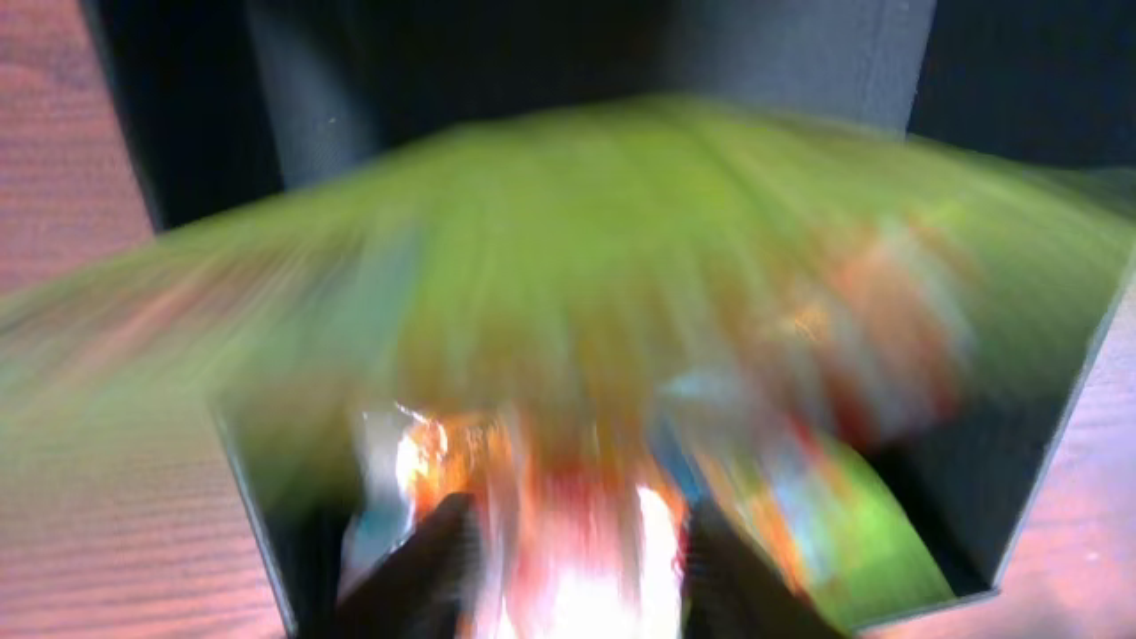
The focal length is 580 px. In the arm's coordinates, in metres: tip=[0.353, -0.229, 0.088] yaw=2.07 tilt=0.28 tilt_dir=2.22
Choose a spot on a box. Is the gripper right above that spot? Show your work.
Box: pixel (270, 94)
Spot straight below the gripper: (493, 323)
Gap right in the image ≈ -0.051 m
Gap up in the image ≈ 0.062 m
Image right, in the arm's axes = (cos(yaw), sin(yaw)) = (cos(2.07), sin(2.07)) = (-0.479, 0.878)
Image up, in the arm's axes = (-sin(yaw), cos(yaw)) = (-0.878, -0.479)
Move = gap right × image right + gap up × image up = -0.051 × (-0.479, 0.878) + 0.062 × (-0.878, -0.479) = (-0.030, -0.074) m
Target = tip + move = (0.353, -0.229) + (-0.030, -0.074) = (0.323, -0.303) m
Distance to move = √((-0.030)² + (-0.074)²) = 0.080 m
Lined up (within 0.02 m)? 0.080 ≥ 0.02, so no
